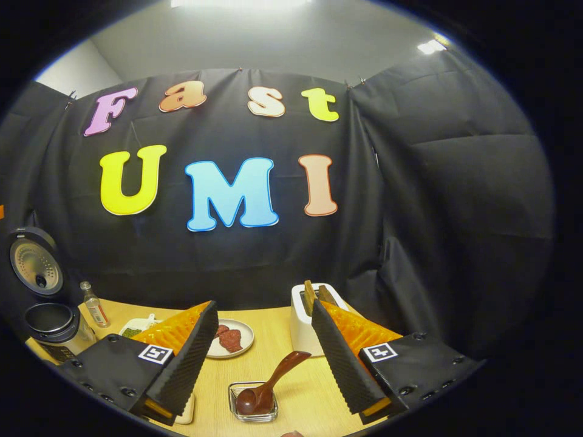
Query: Quick one: depth of the point at column 205, row 287, in centimeters? Leave out the unit.
Result: 66.9
Query: Of the two, the point at column 326, row 228 and the point at column 192, row 247, which one is farther back?
Result: point at column 326, row 228
Query: Now determine: the point at column 240, row 98 or the point at column 288, row 325, which is farther from the camera?
Result: point at column 240, row 98
Query: How far back from the lens is the point at column 300, row 91, in centimeters? Leave out the unit.
Result: 82.6
Query: What's the spatial distance between the point at column 205, row 287 and the point at column 192, row 247, in centimeters? Leave out the unit.
Result: 18.9
Query: Quick one: depth of the point at column 259, row 164, in centimeters? Leave out the unit.
Result: 72.7
